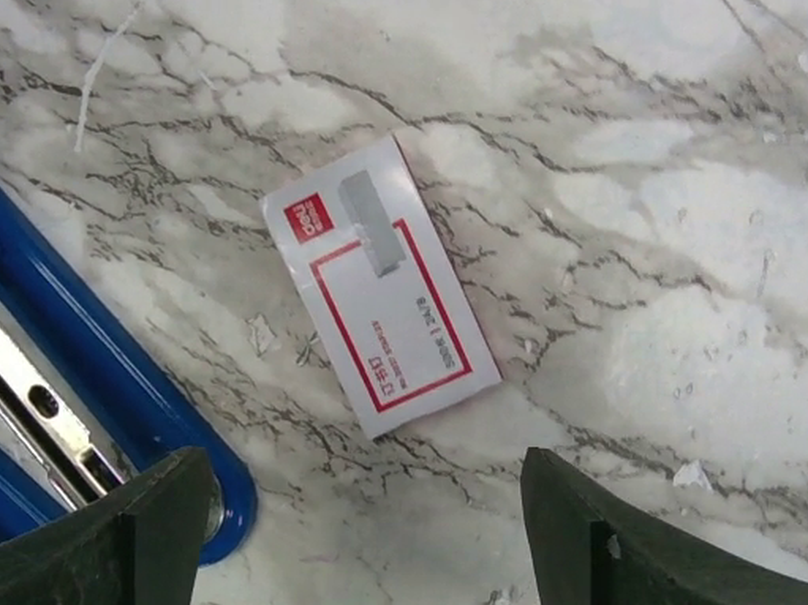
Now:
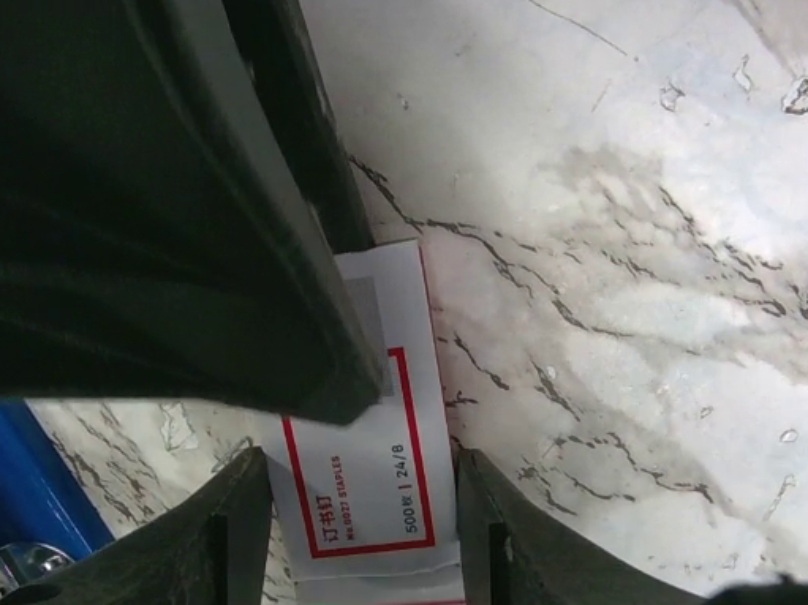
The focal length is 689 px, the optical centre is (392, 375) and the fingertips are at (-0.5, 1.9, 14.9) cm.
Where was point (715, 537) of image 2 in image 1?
[722, 320]
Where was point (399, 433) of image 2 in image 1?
[419, 289]
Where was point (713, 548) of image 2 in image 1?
[724, 330]
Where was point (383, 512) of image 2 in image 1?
[424, 357]
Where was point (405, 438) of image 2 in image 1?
[425, 291]
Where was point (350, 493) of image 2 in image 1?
[394, 349]
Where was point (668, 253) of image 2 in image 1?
[613, 95]
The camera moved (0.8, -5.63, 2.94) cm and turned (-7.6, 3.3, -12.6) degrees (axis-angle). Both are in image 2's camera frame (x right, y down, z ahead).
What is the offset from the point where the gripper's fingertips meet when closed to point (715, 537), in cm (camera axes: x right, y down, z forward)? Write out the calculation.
In image 1: (722, 320)
Lens distortion: small
Without the rotation = (722, 320) rotated by (7.6, -3.3, 12.6) degrees = (692, 299)
Parallax in y = 299 − 537 = -238 px
Pixels from centre = 299 − 375 = -76 px
Depth = (focal length × move down − pixels from centre × move ahead) / parallax = (689 × (-5.63) − (-76) × 2.94) / (-238) = (-3879.07 − (-223.44)) / (-238) = -3655.63 / (-238) = 15.4 cm
Right of the camera = (x − centre x) × depth / focal length = (715 − 392) × 15.4 / 689 = 7.2 cm
Down from the camera = (y − centre y) × depth / focal length = (537 − 375) × 15.4 / 689 = 3.6 cm
From the fingertips = (right, down, depth) − fingertips = (7.2, 3.6, 15.4) − (-0.5, 1.9, 14.9) = (7.7, 1.7, 0.5) cm
Between the fingers? no
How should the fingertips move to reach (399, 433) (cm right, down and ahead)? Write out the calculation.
In image 1: (419, 289)
Lens distortion: small
Without the rotation = (419, 289) rotated by (7.6, -3.3, 12.6) degrees = (408, 199)
Parallax in y = 199 − 433 = -234 px
Pixels from centre = 199 − 375 = -176 px
Depth = (focal length × move down − pixels from centre × move ahead) / parallax = (689 × (-5.63) − (-176) × 2.94) / (-234) = (-3879.07 − (-517.44)) / (-234) = -3361.63 / (-234) = 14.4 cm
Right of the camera = (x − centre x) × depth / focal length = (399 − 392) × 14.4 / 689 = 0.1 cm
Down from the camera = (y − centre y) × depth / focal length = (433 − 375) × 14.4 / 689 = 1.2 cm
From the fingertips = (right, down, depth) − fingertips = (0.1, 1.2, 14.4) − (-0.5, 1.9, 14.9) = (0.6, -0.7, -0.5) cm
Between the fingers? yes
